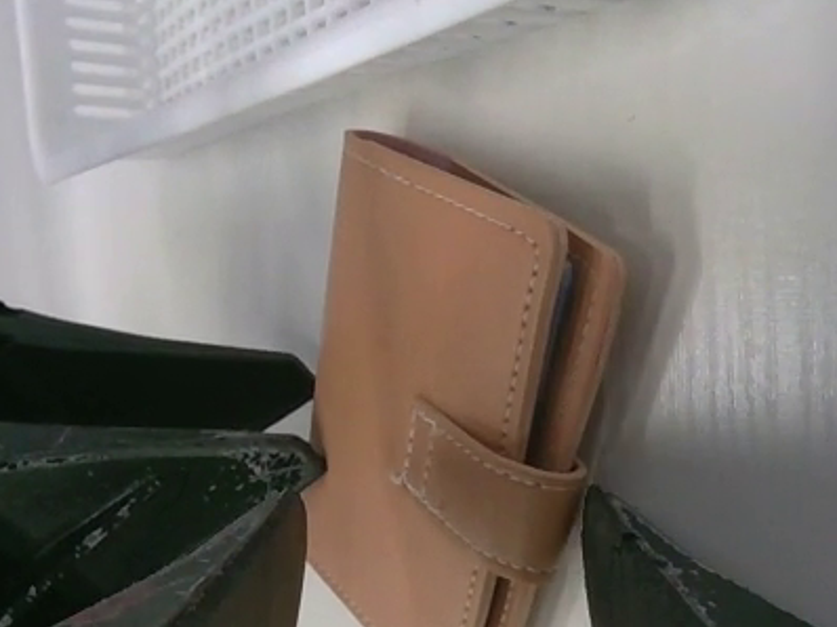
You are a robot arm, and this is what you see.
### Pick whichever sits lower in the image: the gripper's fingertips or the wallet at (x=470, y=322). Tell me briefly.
In the image, the gripper's fingertips appear lower than the wallet at (x=470, y=322).

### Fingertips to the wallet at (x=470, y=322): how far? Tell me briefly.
It's 34 millimeters.

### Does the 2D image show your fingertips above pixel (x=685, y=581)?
Yes.

